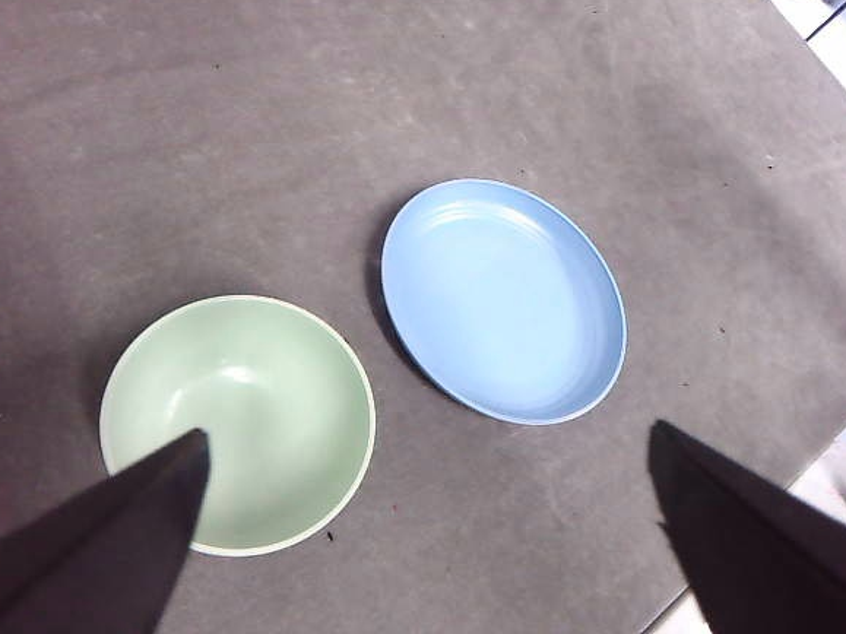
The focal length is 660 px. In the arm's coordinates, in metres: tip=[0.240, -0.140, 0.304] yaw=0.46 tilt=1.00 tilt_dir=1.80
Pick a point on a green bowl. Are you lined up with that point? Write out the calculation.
Green bowl: pixel (250, 370)
Where the gripper would land if it went straight down: below the picture
Error right in the picture ≈ -0.025 m
Error up in the picture ≈ 0.139 m
Picture right, in the arm's axes = (cos(yaw), sin(yaw)) = (cos(0.46), sin(0.46)) = (0.896, 0.444)
Picture up, in the arm's axes = (-sin(yaw), cos(yaw)) = (-0.444, 0.896)
Move = error right * picture right + error up * picture up = -0.025 * (0.896, 0.444) + 0.139 * (-0.444, 0.896) = (-0.084, 0.113) m
New position = tip + move = (0.240, -0.140) + (-0.084, 0.113) = (0.156, -0.027) m
Distance to move = sqrt((-0.084)^2 + 0.113^2) = 0.141 m
Lined up (within 0.02 m)? 0.141 >= 0.02, so no
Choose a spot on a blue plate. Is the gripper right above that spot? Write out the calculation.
Blue plate: pixel (503, 301)
Where the gripper would land if it went straight down: below the picture
Error right in the picture ≈ 0.152 m
Error up in the picture ≈ 0.230 m
Picture right, in the arm's axes = (cos(yaw), sin(yaw)) = (cos(0.46), sin(0.46)) = (0.896, 0.444)
Picture up, in the arm's axes = (-sin(yaw), cos(yaw)) = (-0.444, 0.896)
Move = error right * picture right + error up * picture up = 0.152 * (0.896, 0.444) + 0.230 * (-0.444, 0.896) = (0.034, 0.274) m
New position = tip + move = (0.240, -0.140) + (0.034, 0.274) = (0.274, 0.134) m
Distance to move = sqrt(0.034^2 + 0.274^2) = 0.276 m
Lined up (within 0.02 m)? 0.276 >= 0.02, so no
